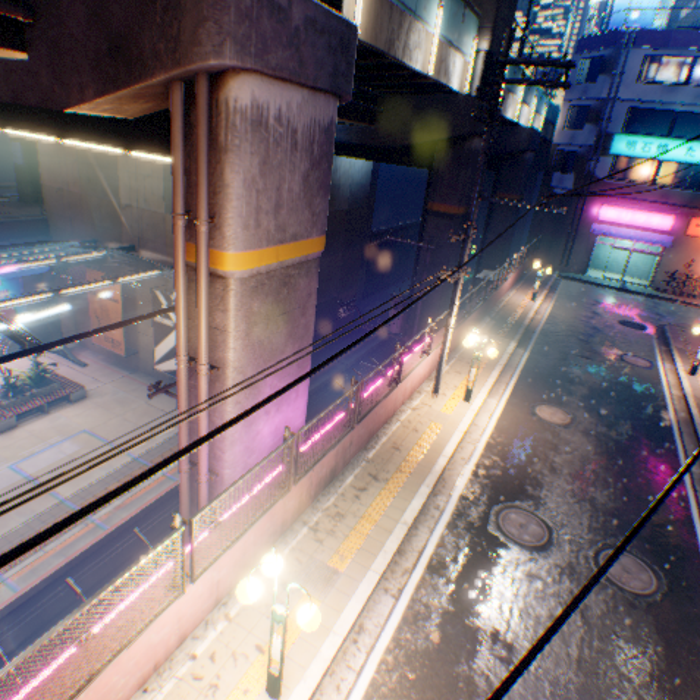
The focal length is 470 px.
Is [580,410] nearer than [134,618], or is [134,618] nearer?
[134,618]

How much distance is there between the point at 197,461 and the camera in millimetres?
10413

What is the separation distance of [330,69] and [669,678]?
39.1 feet

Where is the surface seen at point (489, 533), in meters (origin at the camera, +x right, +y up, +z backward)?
(2.98, -3.88, -10.10)

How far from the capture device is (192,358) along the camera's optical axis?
30.6 ft

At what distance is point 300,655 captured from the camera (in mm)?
7185

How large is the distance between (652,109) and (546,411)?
85.9 ft

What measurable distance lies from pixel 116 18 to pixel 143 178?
53.6 feet

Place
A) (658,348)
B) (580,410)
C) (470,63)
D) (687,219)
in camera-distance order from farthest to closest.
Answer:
(687,219), (658,348), (470,63), (580,410)

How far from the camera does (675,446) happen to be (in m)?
14.1

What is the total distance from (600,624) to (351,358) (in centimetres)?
2336

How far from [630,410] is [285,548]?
1299cm

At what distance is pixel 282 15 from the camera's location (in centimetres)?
714

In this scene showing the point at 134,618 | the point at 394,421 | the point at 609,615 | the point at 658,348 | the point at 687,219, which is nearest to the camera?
the point at 134,618

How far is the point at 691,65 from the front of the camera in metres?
27.8

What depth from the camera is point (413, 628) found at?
7.98m

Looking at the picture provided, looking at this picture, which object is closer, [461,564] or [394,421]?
[461,564]

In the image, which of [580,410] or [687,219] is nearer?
[580,410]

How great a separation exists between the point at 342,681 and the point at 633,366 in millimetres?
17935

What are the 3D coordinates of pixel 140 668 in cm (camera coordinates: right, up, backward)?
(-274, -416, -640)

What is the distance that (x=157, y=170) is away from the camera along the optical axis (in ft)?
69.4

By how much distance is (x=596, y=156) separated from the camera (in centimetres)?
3129

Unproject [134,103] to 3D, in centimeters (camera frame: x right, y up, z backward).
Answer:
(-375, 431, -808)
